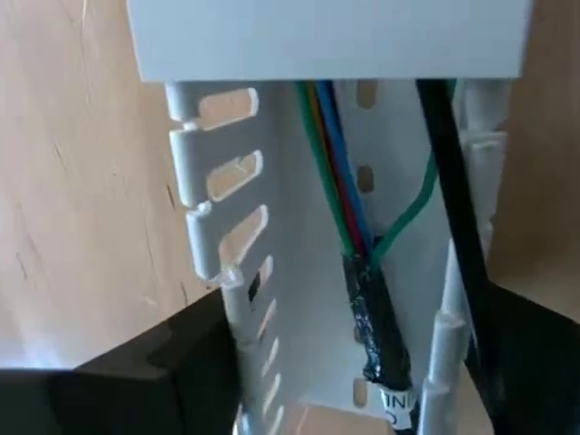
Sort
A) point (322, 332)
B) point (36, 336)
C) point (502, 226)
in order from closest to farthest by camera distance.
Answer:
1. point (502, 226)
2. point (322, 332)
3. point (36, 336)

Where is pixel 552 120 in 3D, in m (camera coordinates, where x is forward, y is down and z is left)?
(0.082, -0.022, -0.058)

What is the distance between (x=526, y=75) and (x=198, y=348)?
86 millimetres

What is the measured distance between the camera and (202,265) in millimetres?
73

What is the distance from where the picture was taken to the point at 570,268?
92 mm

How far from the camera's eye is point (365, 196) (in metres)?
0.098

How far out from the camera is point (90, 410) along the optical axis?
0.041 meters

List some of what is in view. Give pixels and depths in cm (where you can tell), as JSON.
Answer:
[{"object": "cables", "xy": [347, 181]}, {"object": "flat white cover strip", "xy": [326, 35], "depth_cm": 5.3}]

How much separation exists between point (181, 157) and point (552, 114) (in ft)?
0.257

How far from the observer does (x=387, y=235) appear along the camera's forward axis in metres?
0.099

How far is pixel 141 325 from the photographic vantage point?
6.24 inches

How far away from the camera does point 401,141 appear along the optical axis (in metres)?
0.090

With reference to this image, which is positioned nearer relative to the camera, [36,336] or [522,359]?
[522,359]

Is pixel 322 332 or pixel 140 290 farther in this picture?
pixel 140 290

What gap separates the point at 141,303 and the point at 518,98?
0.465 ft

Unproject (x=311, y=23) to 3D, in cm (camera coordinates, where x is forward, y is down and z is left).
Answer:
(5.3, -2.6, -0.3)

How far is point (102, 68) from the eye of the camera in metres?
0.120
